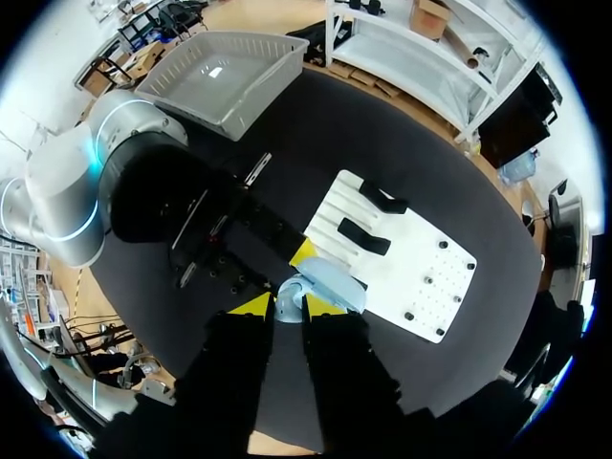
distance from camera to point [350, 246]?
0.27 meters

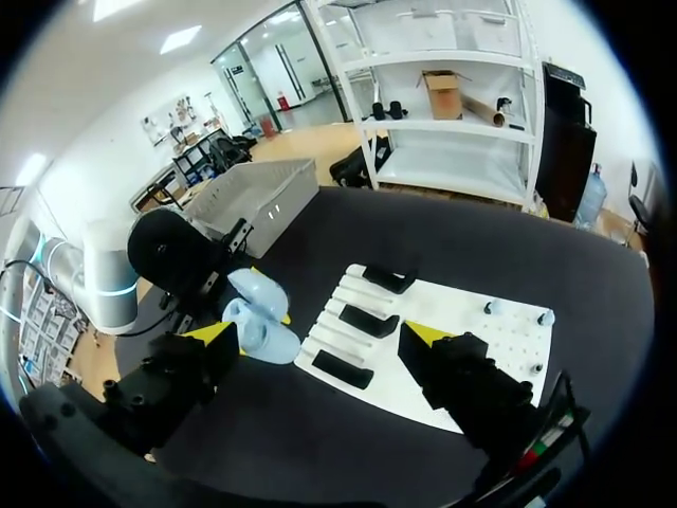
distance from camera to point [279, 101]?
3.60 meters

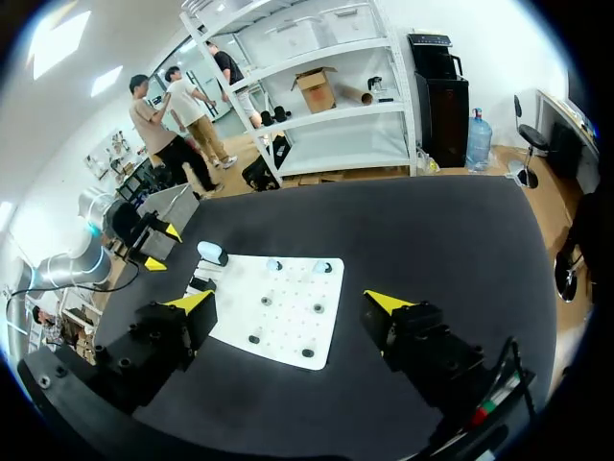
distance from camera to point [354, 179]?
1.52 meters

